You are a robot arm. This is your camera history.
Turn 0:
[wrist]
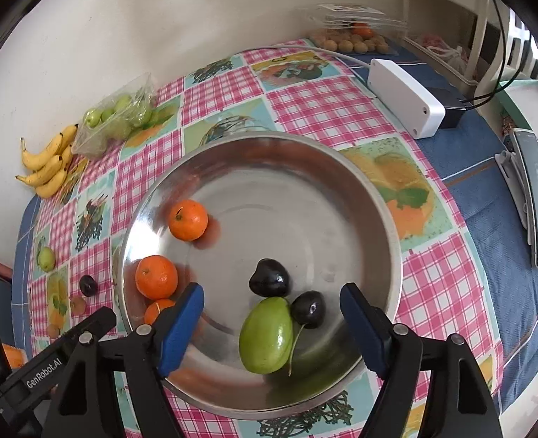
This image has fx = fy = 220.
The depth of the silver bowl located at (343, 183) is one hundred sixty-seven millimetres.
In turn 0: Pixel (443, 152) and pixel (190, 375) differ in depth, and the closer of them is pixel (190, 375).
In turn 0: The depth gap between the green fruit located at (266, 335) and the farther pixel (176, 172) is seventy-four millimetres.
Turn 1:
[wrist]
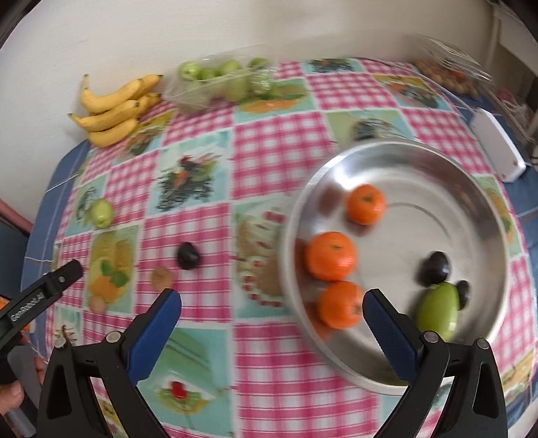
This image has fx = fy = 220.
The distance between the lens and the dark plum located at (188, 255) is one hundred ninety-six millimetres.
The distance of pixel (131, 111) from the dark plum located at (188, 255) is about three hundred thirty-seven millimetres.
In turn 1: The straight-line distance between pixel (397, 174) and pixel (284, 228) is one hundred forty-two millimetres.
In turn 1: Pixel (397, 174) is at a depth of two hundred three millimetres.
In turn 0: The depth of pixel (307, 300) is one hundred thirty-seven millimetres.
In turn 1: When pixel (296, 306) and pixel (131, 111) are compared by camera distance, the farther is pixel (131, 111).
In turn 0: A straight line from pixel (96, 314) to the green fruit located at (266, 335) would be one hundred thirty millimetres long.
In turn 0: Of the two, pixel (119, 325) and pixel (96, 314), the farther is pixel (119, 325).
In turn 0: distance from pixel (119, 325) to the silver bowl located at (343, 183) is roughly two hundred seventy millimetres
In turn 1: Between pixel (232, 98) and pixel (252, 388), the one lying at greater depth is pixel (232, 98).
